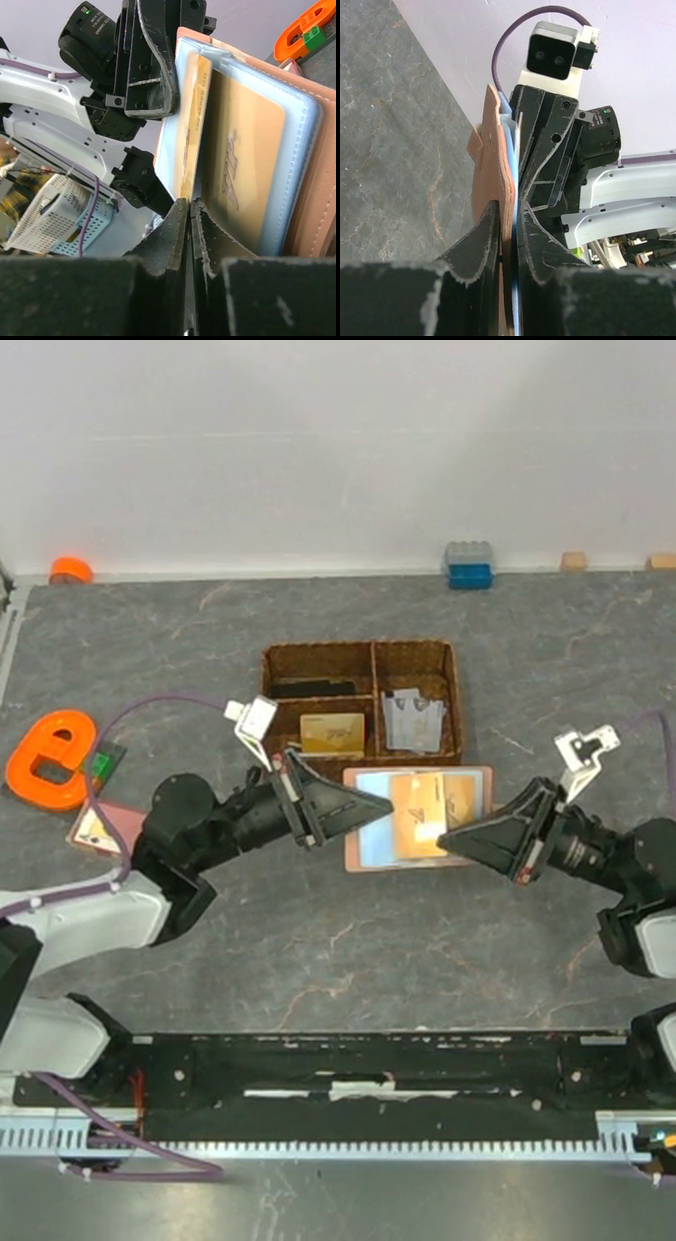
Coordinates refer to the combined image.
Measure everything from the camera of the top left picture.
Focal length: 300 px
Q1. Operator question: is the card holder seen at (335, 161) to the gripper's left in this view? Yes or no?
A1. no

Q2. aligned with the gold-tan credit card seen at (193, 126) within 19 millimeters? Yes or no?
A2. no

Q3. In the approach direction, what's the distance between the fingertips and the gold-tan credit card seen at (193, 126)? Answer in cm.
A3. Approx. 2.2 centimeters.

